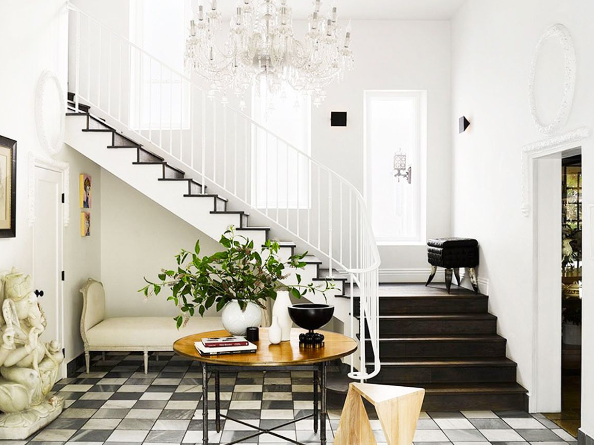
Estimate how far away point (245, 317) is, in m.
3.59
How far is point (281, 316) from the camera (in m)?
3.61
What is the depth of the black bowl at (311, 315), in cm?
350.4
